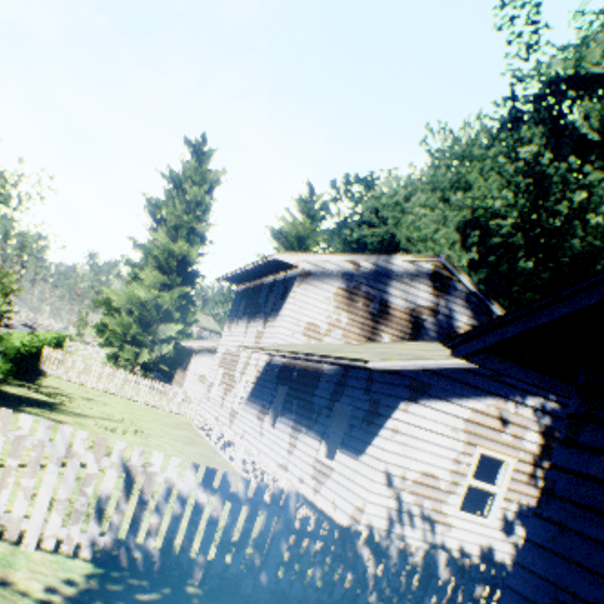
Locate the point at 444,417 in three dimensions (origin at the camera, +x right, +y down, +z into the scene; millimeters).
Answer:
(3018, 2558, 12865)

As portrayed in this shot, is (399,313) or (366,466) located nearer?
(366,466)

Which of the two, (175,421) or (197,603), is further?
(175,421)

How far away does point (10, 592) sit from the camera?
249 inches

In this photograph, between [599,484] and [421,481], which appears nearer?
[599,484]

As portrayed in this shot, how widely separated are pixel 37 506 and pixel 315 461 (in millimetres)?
8613

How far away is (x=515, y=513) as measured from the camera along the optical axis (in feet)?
43.9

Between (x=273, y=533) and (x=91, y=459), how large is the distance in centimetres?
320

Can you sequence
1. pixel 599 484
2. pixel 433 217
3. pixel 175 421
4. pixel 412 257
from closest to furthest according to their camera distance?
pixel 599 484 < pixel 412 257 < pixel 175 421 < pixel 433 217

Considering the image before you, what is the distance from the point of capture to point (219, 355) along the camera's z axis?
30554 mm

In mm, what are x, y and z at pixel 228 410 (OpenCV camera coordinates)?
(-3283, 4815, 25048)

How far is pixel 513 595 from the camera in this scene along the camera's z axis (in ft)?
16.8

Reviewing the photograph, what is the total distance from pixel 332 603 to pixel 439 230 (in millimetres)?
32590

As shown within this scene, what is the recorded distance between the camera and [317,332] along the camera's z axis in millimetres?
22654

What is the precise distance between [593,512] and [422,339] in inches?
767

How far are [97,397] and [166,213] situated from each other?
79.8ft

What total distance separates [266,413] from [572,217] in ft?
60.9

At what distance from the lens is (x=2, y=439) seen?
25.2 feet

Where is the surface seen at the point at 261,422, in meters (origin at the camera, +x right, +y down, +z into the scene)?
(-1.49, 4.36, 20.36)

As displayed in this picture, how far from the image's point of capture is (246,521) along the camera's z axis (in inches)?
348

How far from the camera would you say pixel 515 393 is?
1347cm

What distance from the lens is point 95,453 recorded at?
26.6 feet

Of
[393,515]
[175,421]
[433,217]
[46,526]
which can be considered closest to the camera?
[46,526]
